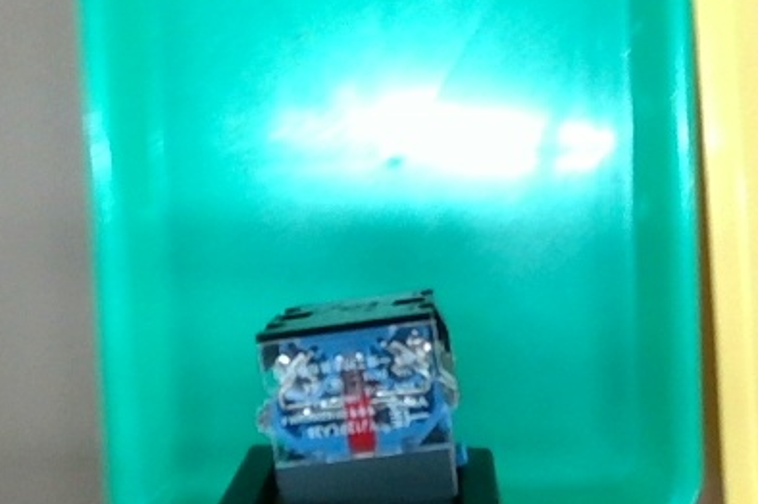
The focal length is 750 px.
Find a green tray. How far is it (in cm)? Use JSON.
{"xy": [385, 6], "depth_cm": 32.7}
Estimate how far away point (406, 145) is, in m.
0.330
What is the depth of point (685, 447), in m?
0.315
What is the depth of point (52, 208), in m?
0.331
